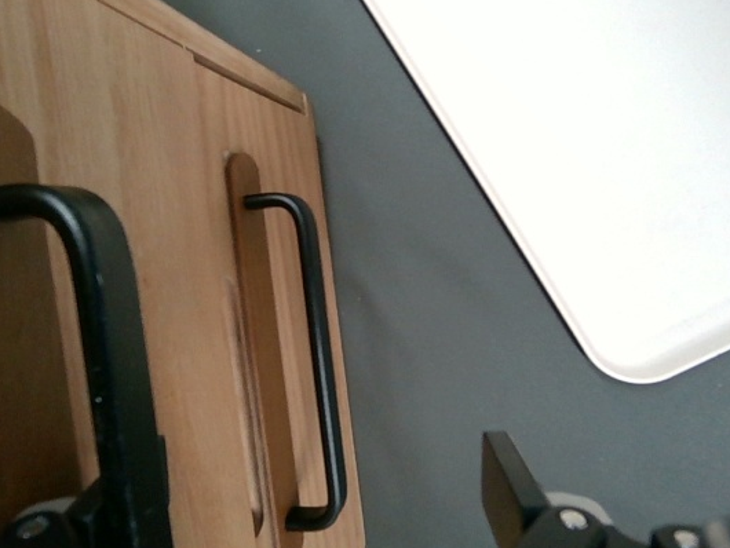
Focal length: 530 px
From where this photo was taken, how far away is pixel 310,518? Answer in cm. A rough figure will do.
27 cm

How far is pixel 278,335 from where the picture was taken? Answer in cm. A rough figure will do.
27 cm

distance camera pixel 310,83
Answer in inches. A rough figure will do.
15 in

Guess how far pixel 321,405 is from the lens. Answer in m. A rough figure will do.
0.27 m

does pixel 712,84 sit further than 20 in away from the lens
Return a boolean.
false

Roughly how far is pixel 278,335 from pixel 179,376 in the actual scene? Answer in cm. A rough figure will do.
8 cm

